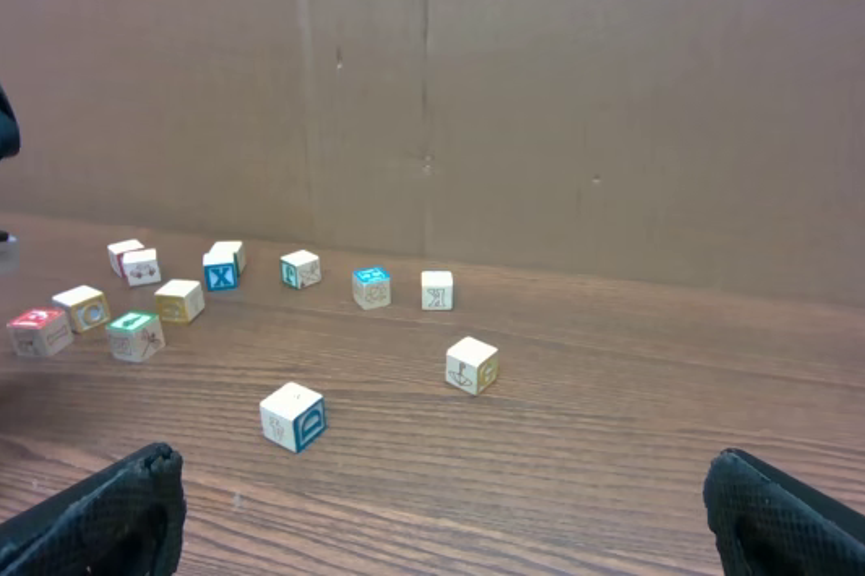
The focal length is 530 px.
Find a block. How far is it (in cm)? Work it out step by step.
Location: (292, 414)
Edges: (269, 439), (316, 392)
Apparent span = sqrt((316 - 269)^2 + (439 - 392)^2) = 66 px
True span: about 4.4 cm
Depth = focal length * true span / apparent span = 530 * 4.4 / 66 = 35.3 cm
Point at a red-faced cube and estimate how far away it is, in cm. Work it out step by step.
Location: (41, 330)
Edges: (32, 309), (48, 355)
Apparent span = sqrt((48 - 32)^2 + (355 - 309)^2) = 49 px
True span: about 4.1 cm
Depth = focal length * true span / apparent span = 530 * 4.1 / 49 = 44.3 cm
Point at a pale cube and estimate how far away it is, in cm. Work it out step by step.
Location: (83, 300)
Edges: (74, 289), (91, 328)
Apparent span = sqrt((91 - 74)^2 + (328 - 289)^2) = 43 px
True span: about 3.8 cm
Depth = focal length * true span / apparent span = 530 * 3.8 / 43 = 46.8 cm
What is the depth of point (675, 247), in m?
0.588
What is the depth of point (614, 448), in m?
0.360
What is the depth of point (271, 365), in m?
0.438
